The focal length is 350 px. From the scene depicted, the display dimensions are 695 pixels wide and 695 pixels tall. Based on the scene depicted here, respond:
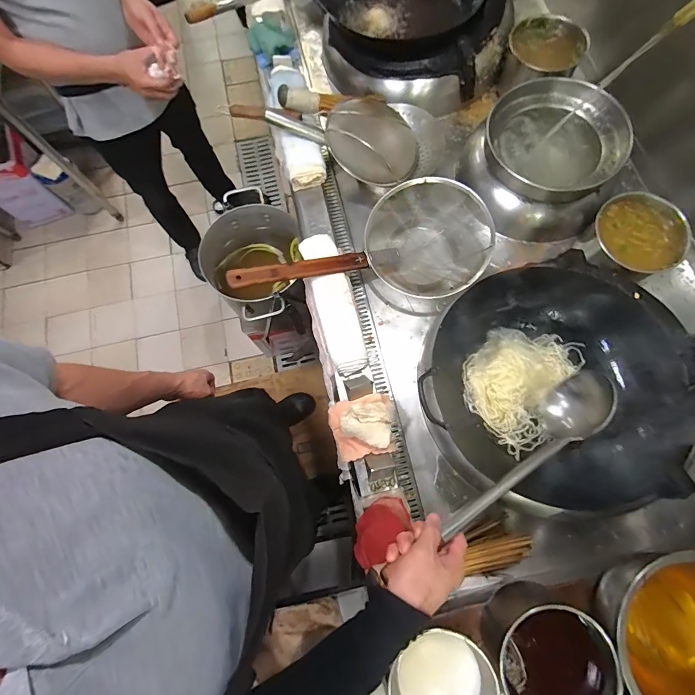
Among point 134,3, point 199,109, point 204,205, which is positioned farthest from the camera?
point 199,109

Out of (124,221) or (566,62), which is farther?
(124,221)

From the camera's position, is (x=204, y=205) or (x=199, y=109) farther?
(x=199, y=109)

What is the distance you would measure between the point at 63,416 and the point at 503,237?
3.074 ft

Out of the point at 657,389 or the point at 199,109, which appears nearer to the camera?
the point at 657,389

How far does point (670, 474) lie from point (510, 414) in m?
0.257

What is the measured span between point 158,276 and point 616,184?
1.773 meters

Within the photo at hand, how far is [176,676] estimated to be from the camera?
21.8 cm

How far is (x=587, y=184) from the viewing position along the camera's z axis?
0.806 meters

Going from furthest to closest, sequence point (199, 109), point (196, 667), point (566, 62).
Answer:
point (199, 109), point (566, 62), point (196, 667)

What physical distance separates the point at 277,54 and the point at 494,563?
128.2 cm

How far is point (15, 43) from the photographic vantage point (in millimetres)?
777

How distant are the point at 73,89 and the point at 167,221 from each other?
0.568 m

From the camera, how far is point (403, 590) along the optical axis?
0.400 metres

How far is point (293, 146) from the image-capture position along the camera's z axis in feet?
2.850

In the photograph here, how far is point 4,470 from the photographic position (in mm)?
195

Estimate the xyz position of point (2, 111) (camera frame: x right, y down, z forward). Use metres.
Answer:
(-1.186, -0.810, 1.216)

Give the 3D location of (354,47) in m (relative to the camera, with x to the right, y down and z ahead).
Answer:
(0.018, -0.802, 0.946)

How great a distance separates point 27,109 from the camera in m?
1.618

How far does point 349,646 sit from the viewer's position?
391mm

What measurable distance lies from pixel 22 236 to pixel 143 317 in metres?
0.788

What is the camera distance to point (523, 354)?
69.9 centimetres

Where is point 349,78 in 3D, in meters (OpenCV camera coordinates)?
(0.005, -0.775, 1.019)
